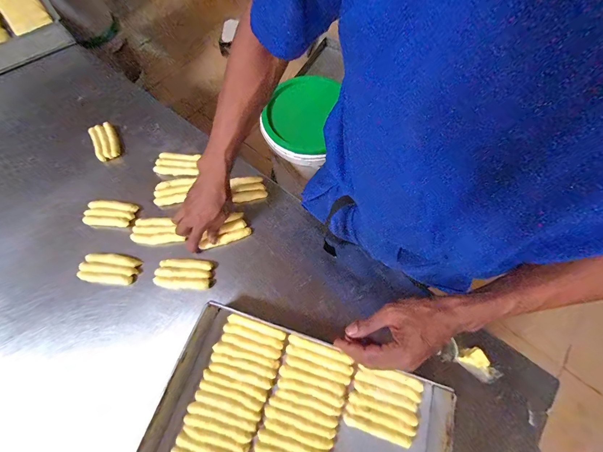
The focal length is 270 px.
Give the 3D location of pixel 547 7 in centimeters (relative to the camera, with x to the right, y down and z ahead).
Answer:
(23.6, -21.0, 26.0)

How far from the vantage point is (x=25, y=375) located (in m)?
0.486

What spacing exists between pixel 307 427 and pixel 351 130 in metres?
0.457

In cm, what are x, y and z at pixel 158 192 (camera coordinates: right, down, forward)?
(-30.8, -7.1, 58.2)

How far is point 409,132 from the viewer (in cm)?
35.9

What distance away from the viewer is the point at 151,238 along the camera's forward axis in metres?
0.553

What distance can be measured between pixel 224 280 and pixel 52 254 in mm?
352

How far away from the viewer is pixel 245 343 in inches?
18.46

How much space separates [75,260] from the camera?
1.765 feet

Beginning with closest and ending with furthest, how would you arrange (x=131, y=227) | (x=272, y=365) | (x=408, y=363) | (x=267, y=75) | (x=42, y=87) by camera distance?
(x=408, y=363), (x=267, y=75), (x=272, y=365), (x=131, y=227), (x=42, y=87)

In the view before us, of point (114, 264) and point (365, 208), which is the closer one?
point (365, 208)

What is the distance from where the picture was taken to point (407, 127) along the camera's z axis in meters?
0.359

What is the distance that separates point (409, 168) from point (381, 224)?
0.085m

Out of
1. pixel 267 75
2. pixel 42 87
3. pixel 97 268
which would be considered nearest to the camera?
pixel 267 75

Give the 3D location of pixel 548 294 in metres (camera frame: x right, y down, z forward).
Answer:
(0.285, 0.079, 0.313)

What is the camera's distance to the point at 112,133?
643 millimetres

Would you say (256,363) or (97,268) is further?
(97,268)

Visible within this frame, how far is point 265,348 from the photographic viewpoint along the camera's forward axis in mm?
465

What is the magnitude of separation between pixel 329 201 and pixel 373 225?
3.16 inches

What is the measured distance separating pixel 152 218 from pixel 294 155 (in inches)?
17.11

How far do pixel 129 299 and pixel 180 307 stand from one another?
101mm

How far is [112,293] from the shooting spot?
519 millimetres
